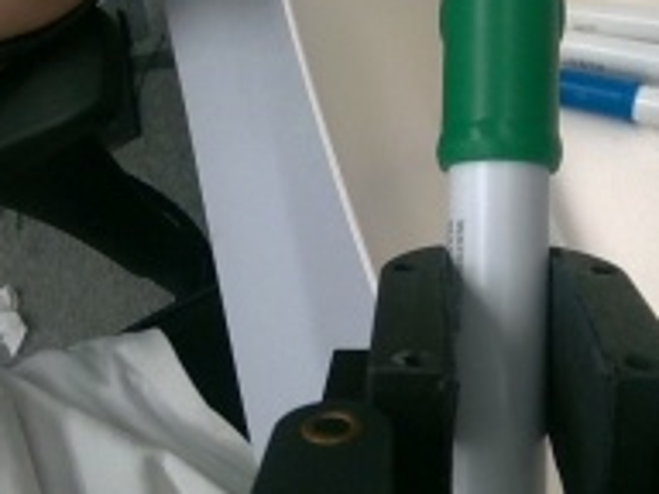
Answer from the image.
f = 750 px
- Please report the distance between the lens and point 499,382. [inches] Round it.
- 4 inches
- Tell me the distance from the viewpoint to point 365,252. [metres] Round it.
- 0.17 metres
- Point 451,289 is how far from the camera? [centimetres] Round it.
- 9 centimetres
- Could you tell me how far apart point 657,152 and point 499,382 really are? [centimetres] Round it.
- 23 centimetres
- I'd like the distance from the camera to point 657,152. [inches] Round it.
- 11 inches
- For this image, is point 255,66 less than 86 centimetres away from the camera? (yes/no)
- Yes
